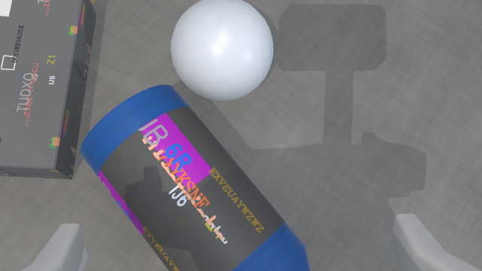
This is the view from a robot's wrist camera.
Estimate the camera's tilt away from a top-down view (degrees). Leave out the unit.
17

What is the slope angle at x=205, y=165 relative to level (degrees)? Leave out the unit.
26

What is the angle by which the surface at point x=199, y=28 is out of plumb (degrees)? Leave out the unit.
65

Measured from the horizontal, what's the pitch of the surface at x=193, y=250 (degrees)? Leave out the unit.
30

